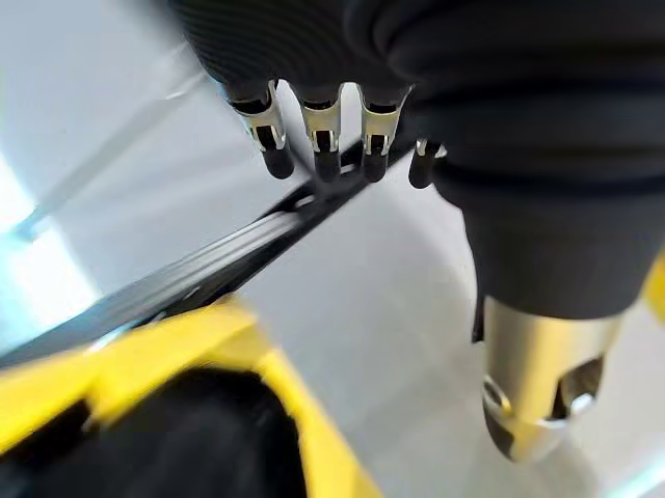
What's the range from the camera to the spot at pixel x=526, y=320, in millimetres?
71
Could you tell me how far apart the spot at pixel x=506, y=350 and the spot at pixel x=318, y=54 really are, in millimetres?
81
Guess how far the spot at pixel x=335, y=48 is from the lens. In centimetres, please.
7.0
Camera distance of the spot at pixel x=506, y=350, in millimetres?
79
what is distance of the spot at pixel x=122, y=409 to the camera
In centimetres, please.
11.8
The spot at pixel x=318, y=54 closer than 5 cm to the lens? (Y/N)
N
